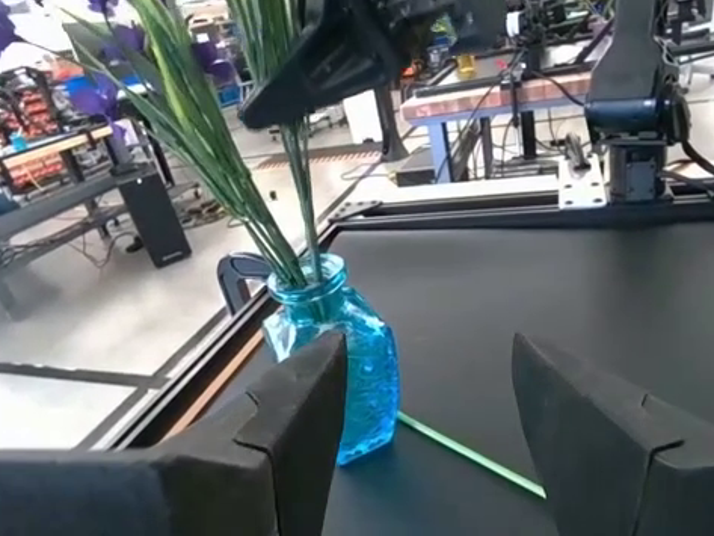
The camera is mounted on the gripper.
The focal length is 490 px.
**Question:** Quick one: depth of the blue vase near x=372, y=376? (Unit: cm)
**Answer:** 28.8 centimeters.

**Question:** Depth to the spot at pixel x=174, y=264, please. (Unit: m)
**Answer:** 3.259 meters.

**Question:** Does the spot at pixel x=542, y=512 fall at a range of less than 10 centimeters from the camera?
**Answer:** No.

